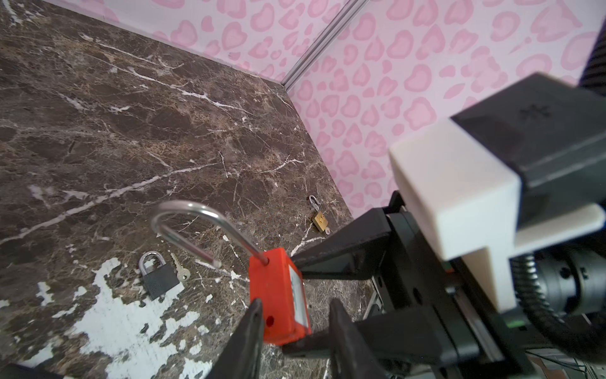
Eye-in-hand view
**Question:** A speaker who always confuses left and right asks for 'the left one' of the brass padlock at (319, 219) and the dark grey padlock at (158, 279) in this picture. Which do they actually want, the brass padlock at (319, 219) or the dark grey padlock at (158, 279)?
**Answer:** The brass padlock

**Question:** Splitting the picture with one vertical line so the dark grey padlock at (158, 279) and the brass padlock at (319, 219) land on different sides, which side gets the dark grey padlock at (158, 279): right or left?
**Answer:** Left

**Question:** Suppose the planner flips the frame vertically. Which side, right or left, holds the small silver key at (179, 268)?
**Answer:** Left

**Question:** If the brass padlock at (319, 219) is ranked as more distant from the camera than the dark grey padlock at (158, 279), is that ranking correct or wrong?
**Answer:** Correct

**Question:** If the small silver key at (179, 268) were shoved to the right across the picture, would it head toward the edge or the middle?
**Answer:** The middle

**Question:** Suppose a laser rangefinder on the camera measures both. Which reflection returns later, the dark grey padlock at (158, 279) or the brass padlock at (319, 219)?
**Answer:** The brass padlock

